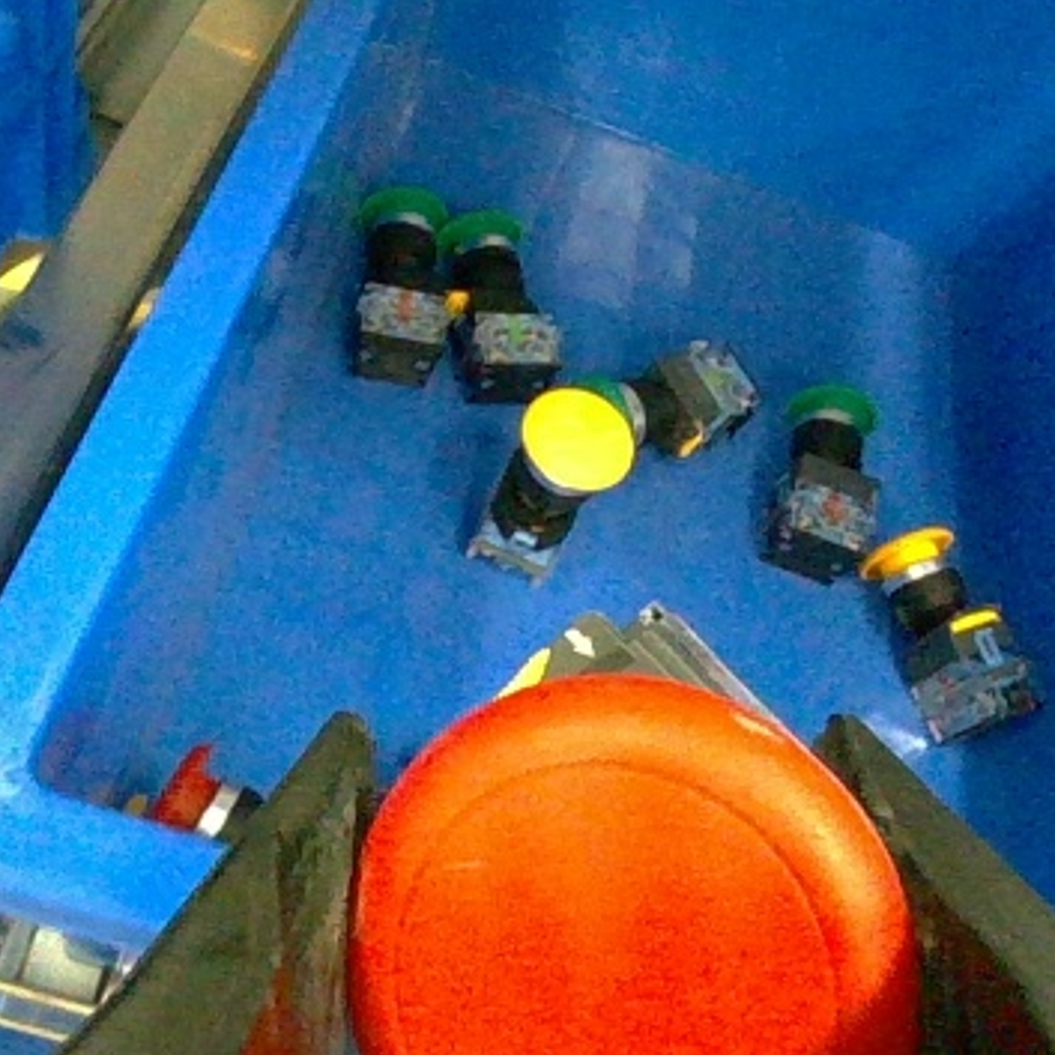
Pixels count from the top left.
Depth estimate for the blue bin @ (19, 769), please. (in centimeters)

It's 18.7 cm away.

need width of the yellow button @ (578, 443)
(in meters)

Around 0.042 m, I'd say.

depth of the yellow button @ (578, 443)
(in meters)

About 0.405 m.

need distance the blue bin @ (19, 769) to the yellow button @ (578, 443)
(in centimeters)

It comes to 25.1 cm.

